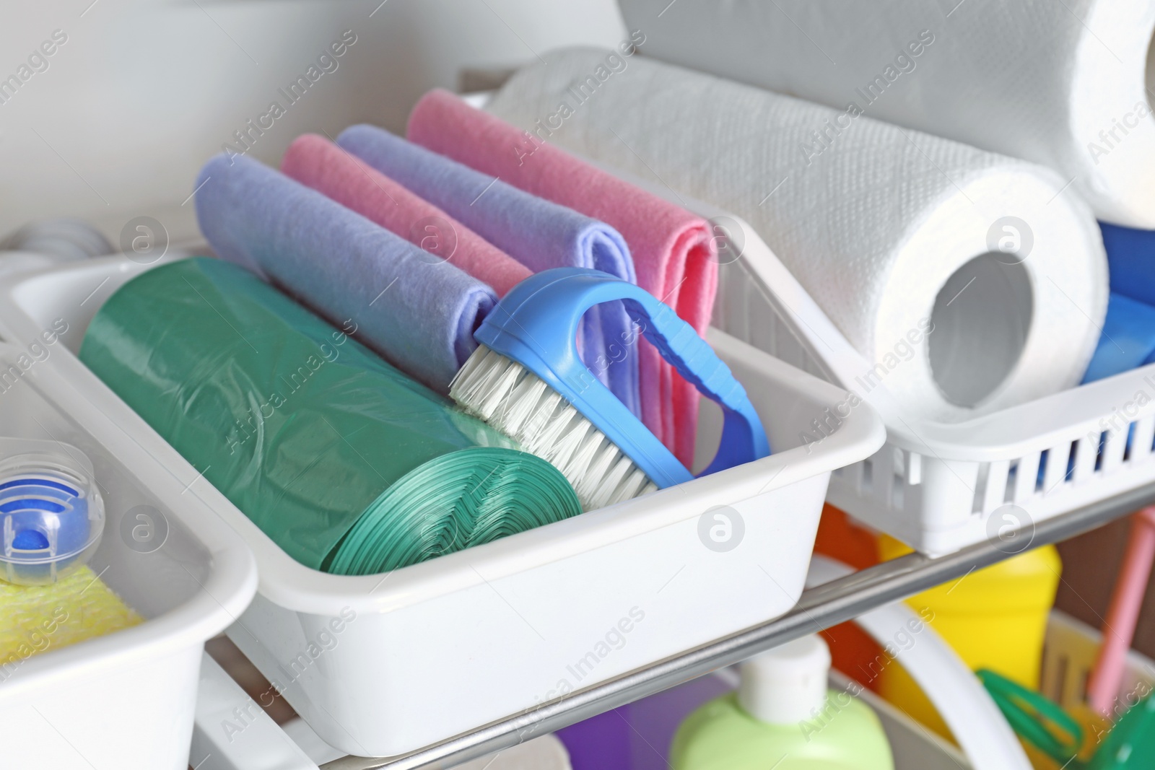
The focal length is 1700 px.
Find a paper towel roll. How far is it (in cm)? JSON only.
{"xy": [857, 224], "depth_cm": 57.3}
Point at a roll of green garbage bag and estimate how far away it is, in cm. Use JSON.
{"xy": [312, 423], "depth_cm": 48.7}
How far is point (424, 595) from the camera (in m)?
0.433
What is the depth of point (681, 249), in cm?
54.9
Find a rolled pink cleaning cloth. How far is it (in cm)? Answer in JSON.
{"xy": [619, 208], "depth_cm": 57.2}
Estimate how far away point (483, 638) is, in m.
0.458
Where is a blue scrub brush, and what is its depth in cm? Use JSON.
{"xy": [574, 397], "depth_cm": 48.6}
